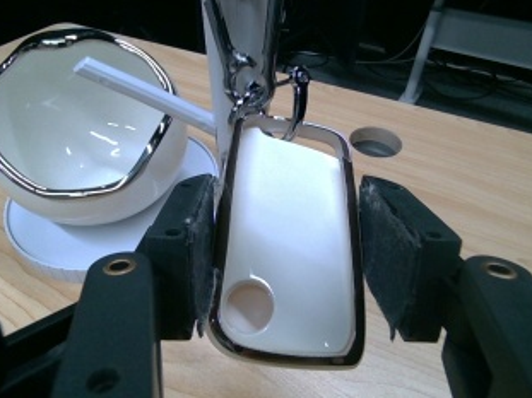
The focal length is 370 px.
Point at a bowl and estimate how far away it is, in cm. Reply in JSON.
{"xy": [84, 149], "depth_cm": 29.7}
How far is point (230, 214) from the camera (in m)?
0.091
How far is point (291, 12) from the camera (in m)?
1.808
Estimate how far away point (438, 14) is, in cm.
132.3
